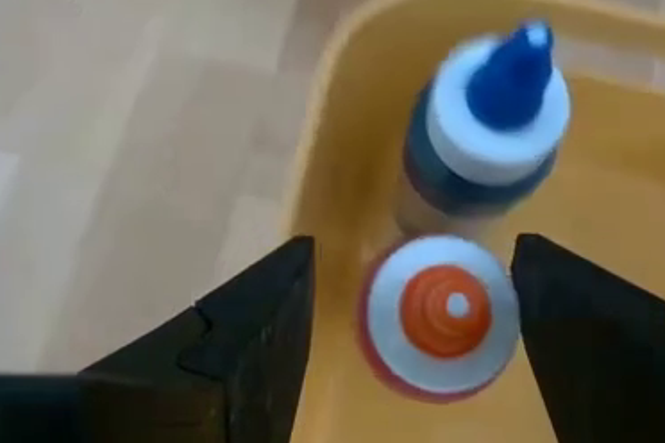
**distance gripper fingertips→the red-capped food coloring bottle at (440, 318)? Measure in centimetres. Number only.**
1.3

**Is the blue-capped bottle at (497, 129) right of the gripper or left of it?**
right

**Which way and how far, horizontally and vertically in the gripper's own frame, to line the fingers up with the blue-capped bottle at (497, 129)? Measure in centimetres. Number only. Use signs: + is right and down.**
1.5, -2.3

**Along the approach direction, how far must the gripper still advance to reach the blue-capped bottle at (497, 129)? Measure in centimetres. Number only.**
1.1

